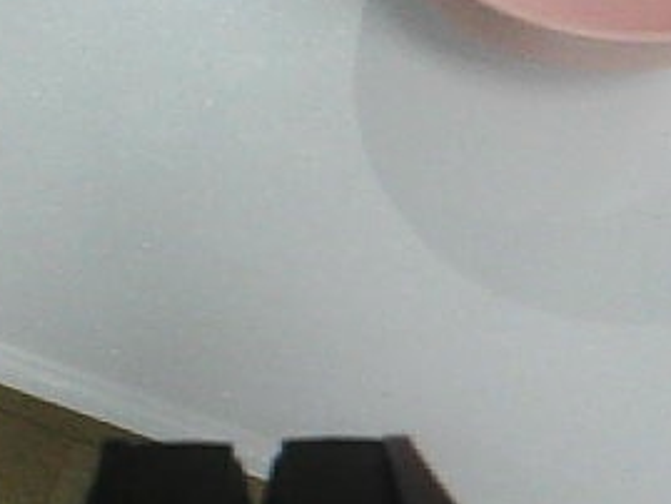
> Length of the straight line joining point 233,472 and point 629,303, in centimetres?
24 cm
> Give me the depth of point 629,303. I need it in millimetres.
330 mm
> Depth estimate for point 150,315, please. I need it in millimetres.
321 mm
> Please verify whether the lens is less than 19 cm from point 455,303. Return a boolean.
False
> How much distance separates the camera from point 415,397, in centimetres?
32 cm
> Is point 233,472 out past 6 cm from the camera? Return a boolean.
True
